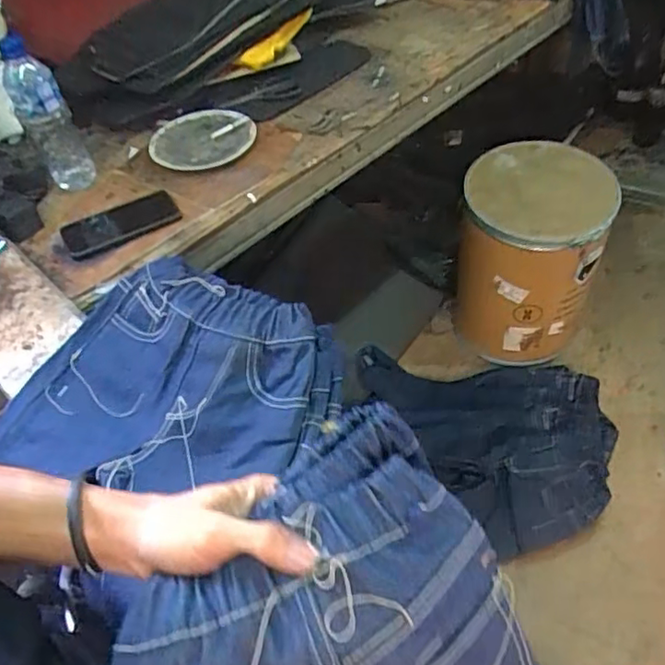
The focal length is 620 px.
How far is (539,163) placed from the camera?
1.408 m

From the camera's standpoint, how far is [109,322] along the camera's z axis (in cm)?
68.7

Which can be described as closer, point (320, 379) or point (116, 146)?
point (320, 379)

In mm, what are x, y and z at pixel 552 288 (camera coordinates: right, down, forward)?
(525, -104, 1447)

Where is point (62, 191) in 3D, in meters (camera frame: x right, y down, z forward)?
(-0.419, -0.219, 0.978)

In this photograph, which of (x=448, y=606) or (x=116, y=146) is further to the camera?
(x=116, y=146)

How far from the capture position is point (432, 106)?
1163 millimetres

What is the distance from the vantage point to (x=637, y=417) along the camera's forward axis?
5.084 ft

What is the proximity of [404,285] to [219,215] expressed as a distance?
937mm

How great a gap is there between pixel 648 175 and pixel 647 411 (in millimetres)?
980

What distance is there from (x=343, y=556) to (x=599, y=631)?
3.936 ft

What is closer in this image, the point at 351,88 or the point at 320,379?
the point at 320,379

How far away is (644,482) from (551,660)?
1.576ft

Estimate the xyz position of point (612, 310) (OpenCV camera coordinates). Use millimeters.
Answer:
(837, -65, 1805)

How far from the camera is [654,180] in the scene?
2.102 meters

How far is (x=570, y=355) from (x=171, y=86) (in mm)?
1200

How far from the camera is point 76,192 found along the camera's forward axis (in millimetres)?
977

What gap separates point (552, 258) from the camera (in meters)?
1.373

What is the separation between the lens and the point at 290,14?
1.147 meters

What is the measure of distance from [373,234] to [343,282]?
0.537ft

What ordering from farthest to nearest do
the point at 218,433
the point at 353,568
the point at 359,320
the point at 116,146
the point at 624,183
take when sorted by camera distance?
the point at 624,183, the point at 359,320, the point at 116,146, the point at 218,433, the point at 353,568

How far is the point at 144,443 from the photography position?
1.981 feet

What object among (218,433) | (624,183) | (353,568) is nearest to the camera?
(353,568)
